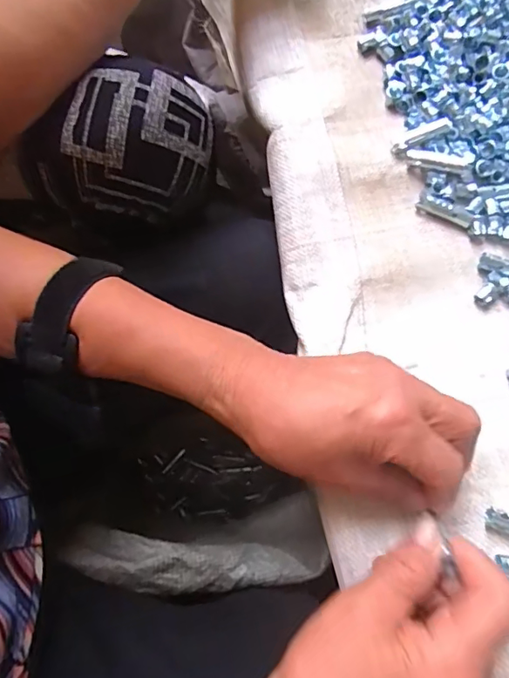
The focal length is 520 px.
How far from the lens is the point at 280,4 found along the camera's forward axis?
39.2cm

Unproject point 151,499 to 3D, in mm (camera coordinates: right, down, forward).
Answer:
(-125, 188, 651)

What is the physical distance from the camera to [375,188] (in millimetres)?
358

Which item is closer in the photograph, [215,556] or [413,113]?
[413,113]

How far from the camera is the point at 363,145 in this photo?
0.364m

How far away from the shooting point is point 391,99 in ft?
1.219

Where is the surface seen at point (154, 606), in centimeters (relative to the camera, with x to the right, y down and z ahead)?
(-7.2, 19.0, 39.7)

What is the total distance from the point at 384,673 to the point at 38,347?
0.223m

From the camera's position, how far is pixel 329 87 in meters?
0.378

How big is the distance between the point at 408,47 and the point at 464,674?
0.387 metres

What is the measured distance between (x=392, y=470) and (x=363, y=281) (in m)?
0.131

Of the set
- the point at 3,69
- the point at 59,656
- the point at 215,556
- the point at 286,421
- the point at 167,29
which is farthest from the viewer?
the point at 167,29

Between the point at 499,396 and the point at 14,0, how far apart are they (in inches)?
15.54

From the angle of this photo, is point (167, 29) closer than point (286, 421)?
No

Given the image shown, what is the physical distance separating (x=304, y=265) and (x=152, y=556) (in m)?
0.277

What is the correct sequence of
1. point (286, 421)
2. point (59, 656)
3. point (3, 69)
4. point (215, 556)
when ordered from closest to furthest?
point (286, 421)
point (3, 69)
point (59, 656)
point (215, 556)

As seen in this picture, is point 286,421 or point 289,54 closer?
point 286,421

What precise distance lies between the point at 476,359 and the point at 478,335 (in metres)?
0.017

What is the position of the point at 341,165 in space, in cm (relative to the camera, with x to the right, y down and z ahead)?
(6.1, -12.5, 35.3)

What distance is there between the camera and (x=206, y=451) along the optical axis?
0.650 meters

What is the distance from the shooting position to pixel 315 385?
26.6cm

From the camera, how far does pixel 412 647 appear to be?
22.9cm

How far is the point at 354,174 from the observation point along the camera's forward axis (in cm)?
35.5
